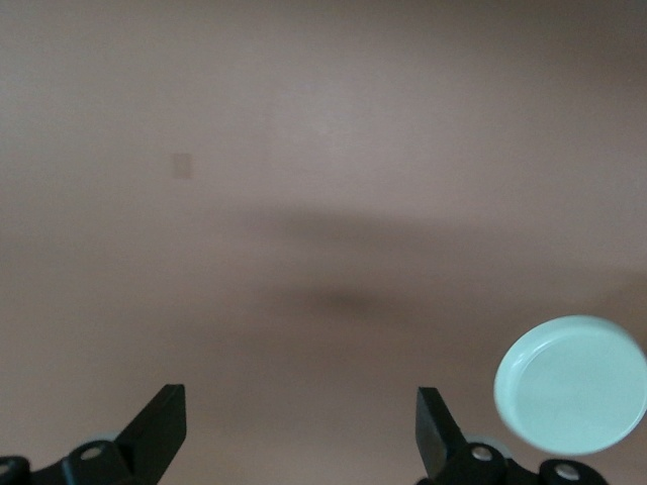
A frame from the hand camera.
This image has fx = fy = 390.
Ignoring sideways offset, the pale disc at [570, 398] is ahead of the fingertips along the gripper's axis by 28.9 centimeters.
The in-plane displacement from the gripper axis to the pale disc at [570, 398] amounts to 30.2 centimeters to the right and 14.5 centimeters down.
